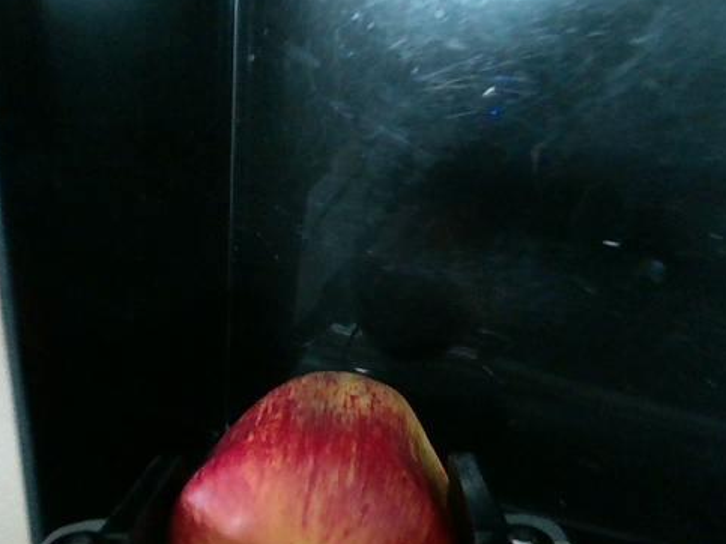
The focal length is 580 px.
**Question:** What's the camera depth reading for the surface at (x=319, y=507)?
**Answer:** Maybe 0.122 meters.

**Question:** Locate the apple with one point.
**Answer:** (x=314, y=499)

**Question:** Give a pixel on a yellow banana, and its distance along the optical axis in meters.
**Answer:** I can't answer that: there isn't a yellow banana in the photo.

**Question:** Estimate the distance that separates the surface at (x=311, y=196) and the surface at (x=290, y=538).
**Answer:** It comes to 0.121 meters.

